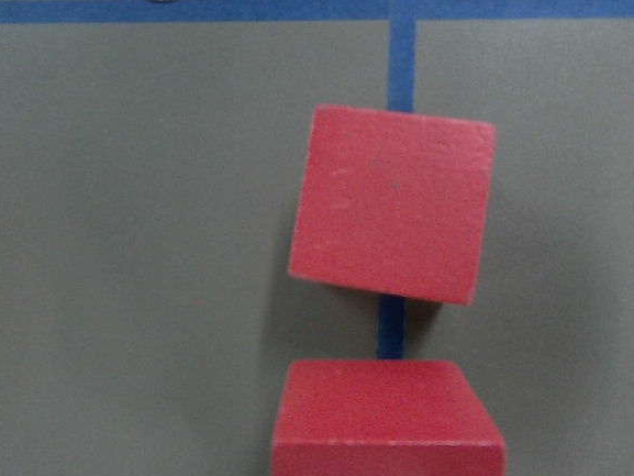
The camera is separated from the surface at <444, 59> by 19.1 cm.
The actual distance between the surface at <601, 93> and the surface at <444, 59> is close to 5.8 cm.
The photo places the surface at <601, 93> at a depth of 18.3 cm.
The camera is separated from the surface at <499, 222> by 18.4 cm.
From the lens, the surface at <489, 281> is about 18.3 cm away.
